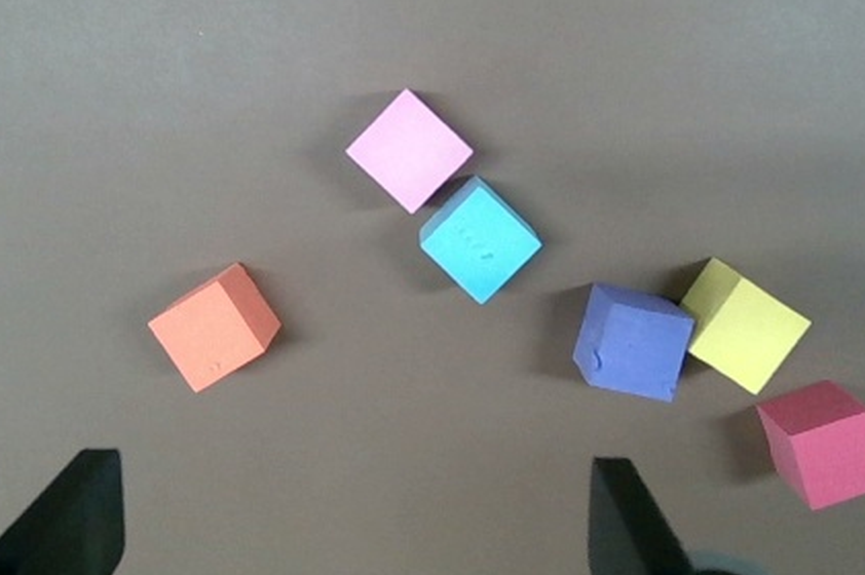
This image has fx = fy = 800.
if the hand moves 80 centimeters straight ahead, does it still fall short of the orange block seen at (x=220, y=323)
No
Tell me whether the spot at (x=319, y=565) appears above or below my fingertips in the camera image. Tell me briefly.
The spot at (x=319, y=565) appears below the fingertips in the camera image.
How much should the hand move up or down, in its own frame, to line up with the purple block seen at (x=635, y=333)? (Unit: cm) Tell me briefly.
You'd move 6.6 centimeters down.
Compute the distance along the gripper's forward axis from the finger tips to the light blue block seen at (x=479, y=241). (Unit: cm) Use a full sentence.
The gripper's remaining advance to be level with the light blue block seen at (x=479, y=241) is 37.9 centimeters.
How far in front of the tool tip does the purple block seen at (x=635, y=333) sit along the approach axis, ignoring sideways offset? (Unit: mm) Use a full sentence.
Depth-wise, along the approach, the purple block seen at (x=635, y=333) lies in front of the fingers by 383 millimeters.
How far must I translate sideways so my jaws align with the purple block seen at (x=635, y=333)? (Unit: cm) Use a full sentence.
In the left-right direction, the purple block seen at (x=635, y=333) is displaced from the claw by 16.8 centimeters right.
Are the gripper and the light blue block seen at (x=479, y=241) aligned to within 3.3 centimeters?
No
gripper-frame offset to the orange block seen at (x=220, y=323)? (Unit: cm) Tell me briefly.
You'd move 12.0 centimeters left, 5.9 centimeters down and 38.4 centimeters forward.
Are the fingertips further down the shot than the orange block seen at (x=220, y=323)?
Yes.
